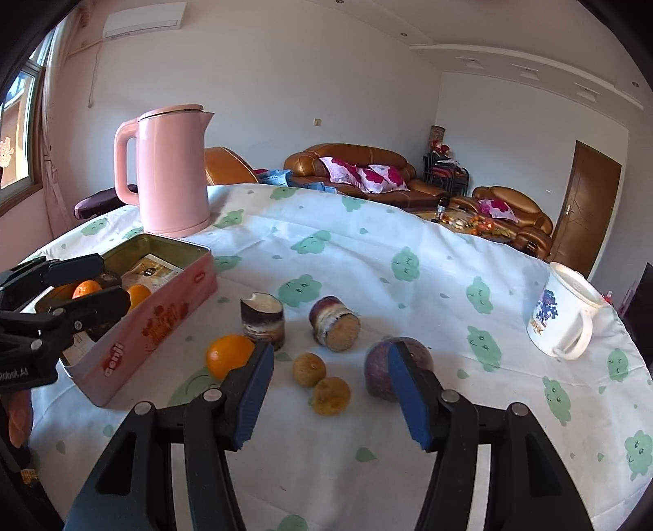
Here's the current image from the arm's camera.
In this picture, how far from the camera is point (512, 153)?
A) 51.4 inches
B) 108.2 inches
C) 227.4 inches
B

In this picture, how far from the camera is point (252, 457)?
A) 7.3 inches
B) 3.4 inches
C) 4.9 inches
C

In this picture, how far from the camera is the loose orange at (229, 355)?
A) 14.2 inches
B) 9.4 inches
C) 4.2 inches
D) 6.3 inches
D

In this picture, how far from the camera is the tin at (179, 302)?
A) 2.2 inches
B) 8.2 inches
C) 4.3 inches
B

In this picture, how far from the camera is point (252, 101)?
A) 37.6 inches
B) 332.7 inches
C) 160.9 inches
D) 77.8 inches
D

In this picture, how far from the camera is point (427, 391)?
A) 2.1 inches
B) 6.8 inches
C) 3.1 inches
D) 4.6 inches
C

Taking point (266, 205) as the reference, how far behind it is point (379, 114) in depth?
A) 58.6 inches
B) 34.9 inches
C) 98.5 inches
C

